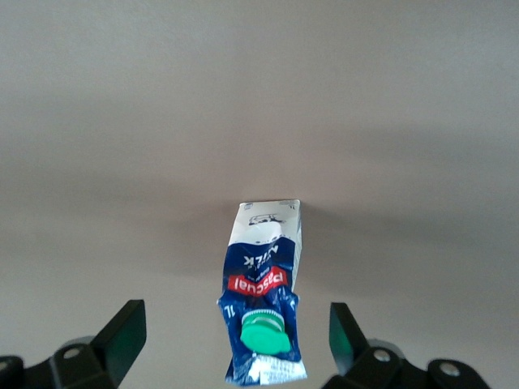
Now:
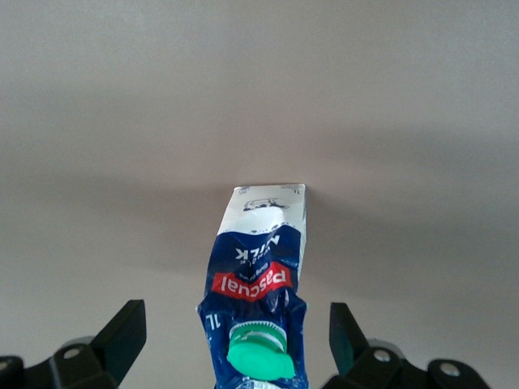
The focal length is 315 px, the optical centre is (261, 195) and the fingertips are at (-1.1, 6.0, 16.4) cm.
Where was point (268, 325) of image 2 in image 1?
[270, 313]
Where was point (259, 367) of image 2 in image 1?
[264, 344]
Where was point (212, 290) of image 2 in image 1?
[228, 288]
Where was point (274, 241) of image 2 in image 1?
[274, 250]
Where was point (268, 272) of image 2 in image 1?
[270, 274]
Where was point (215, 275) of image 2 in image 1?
[229, 277]
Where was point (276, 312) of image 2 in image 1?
[276, 303]
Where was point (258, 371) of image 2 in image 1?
[263, 347]
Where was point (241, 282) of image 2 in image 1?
[249, 282]
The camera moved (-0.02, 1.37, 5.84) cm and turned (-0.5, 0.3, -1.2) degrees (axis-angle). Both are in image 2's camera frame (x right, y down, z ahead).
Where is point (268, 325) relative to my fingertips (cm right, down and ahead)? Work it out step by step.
Match in image 1: (270, 313)
Lens distortion: small
Without the rotation = (270, 313) rotated by (0.5, -0.3, 1.2) degrees = (266, 310)
Parallax in y = 310 - 325 = -15 px
Pixels from centre = 310 - 195 = 115 px
Depth = (focal length · move down - pixels from centre · move ahead) / parallax = (315 · 1.37 - 115 · 5.84) / (-15) = (431.55 - 671.6) / (-15) = -240.05 / (-15) = 16.0 cm
Right of the camera = (x - centre x) · depth / focal length = (268 - 261) · 16.0 / 315 = 0.4 cm
Down from the camera = (y - centre y) · depth / focal length = (325 - 195) · 16.0 / 315 = 6.6 cm
Offset = (right, down, depth) - fingertips = (0.4, 6.6, 16.0) - (-1.1, 6.0, 16.4) = (1.5, 0.6, -0.4) cm
Between the fingers? yes
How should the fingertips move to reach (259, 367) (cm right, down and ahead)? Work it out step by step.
Match in image 1: (264, 344)
Lens distortion: small
Without the rotation = (264, 344) rotated by (0.5, -0.3, 1.2) degrees = (259, 341)
Parallax in y = 341 - 367 = -26 px
Pixels from centre = 341 - 195 = 146 px
Depth = (focal length · move down - pixels from centre · move ahead) / parallax = (315 · 1.37 - 146 · 5.84) / (-26) = (431.55 - 852.64) / (-26) = -421.09 / (-26) = 16.2 cm
Right of the camera = (x - centre x) · depth / focal length = (259 - 261) · 16.2 / 315 = -0.1 cm
Down from the camera = (y - centre y) · depth / focal length = (367 - 195) · 16.2 / 315 = 8.8 cm
Offset = (right, down, depth) - fingertips = (-0.1, 8.8, 16.2) - (-1.1, 6.0, 16.4) = (1.0, 2.8, -0.2) cm
Between the fingers? no
